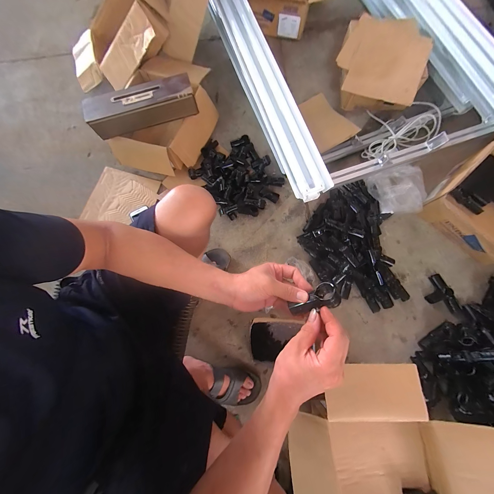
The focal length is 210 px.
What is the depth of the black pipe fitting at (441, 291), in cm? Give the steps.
Opposite edges: (428, 277), (460, 314)
True span ≈ 16.5 cm
Apparent span = √((460 - 428)² + (314 - 277)²) = 49 px
Depth = focal length · true span / apparent span = 210 · 16.5 / 49 = 70.7 cm
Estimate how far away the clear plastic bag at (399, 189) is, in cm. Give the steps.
Opposite edges: (366, 186), (425, 187)
True span ≈ 20.7 cm
Apparent span = √((425 - 366)² + (187 - 186)²) = 59 px
Depth = focal length · true span / apparent span = 210 · 20.7 / 59 = 73.7 cm
